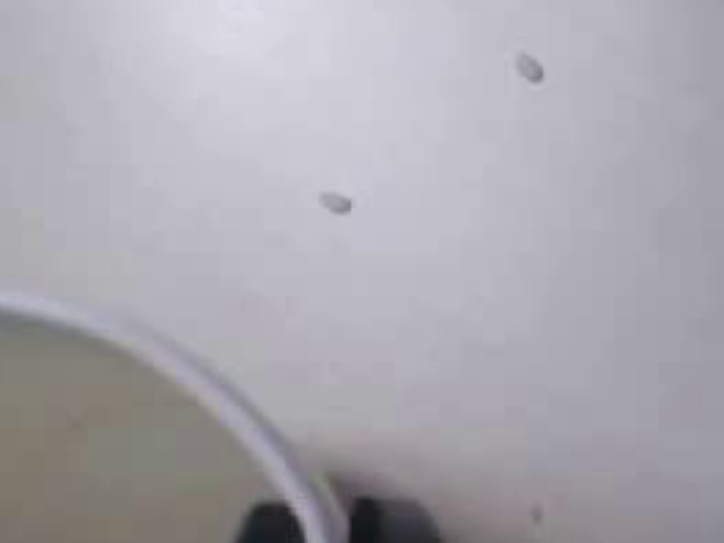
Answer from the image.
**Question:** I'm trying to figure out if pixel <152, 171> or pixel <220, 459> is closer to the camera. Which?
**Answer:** pixel <220, 459>

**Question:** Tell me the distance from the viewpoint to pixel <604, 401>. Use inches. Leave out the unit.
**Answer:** 7.2

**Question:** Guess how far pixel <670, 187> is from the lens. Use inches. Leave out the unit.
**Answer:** 7.2

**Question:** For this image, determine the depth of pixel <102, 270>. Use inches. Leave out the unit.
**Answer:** 9.0

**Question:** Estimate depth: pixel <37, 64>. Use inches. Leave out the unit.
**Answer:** 9.6

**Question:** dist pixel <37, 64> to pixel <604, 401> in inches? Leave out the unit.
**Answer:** 4.8

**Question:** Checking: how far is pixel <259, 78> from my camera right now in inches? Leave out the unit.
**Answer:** 8.7

